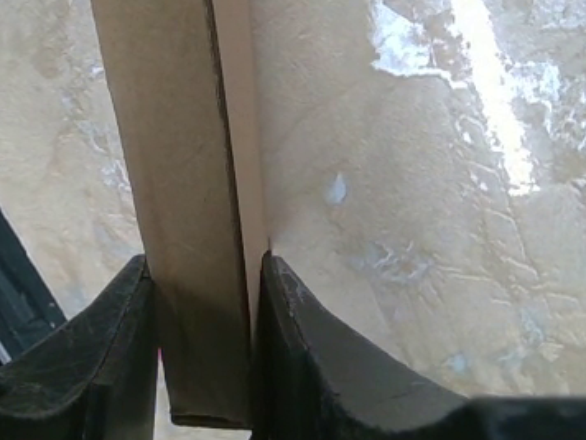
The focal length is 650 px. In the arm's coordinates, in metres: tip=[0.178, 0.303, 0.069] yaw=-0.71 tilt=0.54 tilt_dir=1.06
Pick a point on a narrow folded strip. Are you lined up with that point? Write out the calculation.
Narrow folded strip: pixel (155, 79)
Spot straight below the gripper: (211, 265)
Offset right in the picture ≈ -0.007 m
Offset up in the picture ≈ 0.047 m
Picture right, in the arm's axes = (cos(yaw), sin(yaw)) = (cos(-0.71), sin(-0.71)) = (0.758, -0.652)
Picture up, in the arm's axes = (-sin(yaw), cos(yaw)) = (0.652, 0.758)
Move = offset right × picture right + offset up × picture up = -0.007 × (0.758, -0.652) + 0.047 × (0.652, 0.758) = (0.025, 0.040) m
New position = tip + move = (0.178, 0.303) + (0.025, 0.040) = (0.203, 0.343) m
Length of the move = √(0.025² + 0.040²) = 0.047 m
Lined up (within 0.02 m)? 0.047 ≥ 0.02, so no
